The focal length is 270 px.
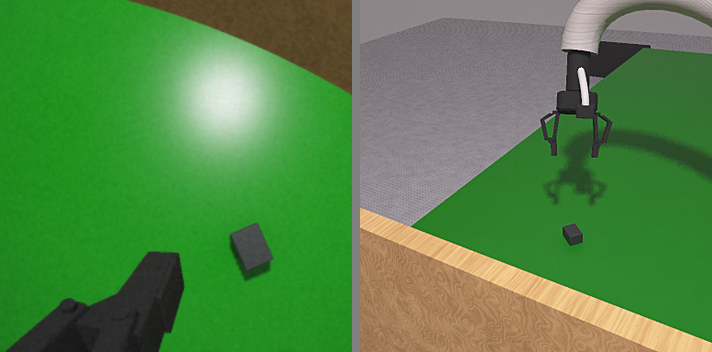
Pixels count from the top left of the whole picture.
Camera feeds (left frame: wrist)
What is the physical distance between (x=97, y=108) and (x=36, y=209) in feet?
0.52

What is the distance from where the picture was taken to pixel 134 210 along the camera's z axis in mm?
319

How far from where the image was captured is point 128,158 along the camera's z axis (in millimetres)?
333

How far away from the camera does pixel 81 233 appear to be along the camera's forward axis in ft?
1.07

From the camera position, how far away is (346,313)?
0.25 m

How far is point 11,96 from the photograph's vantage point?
39.4cm

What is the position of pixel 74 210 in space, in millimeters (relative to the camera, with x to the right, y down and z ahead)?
(-131, 42, 333)

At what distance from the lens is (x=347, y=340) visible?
0.24 meters

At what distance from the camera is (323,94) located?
1.004 ft

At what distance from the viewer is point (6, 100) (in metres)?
0.40

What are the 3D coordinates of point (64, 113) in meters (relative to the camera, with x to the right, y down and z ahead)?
(-0.161, -0.086, 0.364)

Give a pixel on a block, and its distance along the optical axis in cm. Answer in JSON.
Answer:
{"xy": [251, 247], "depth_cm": 26.2}
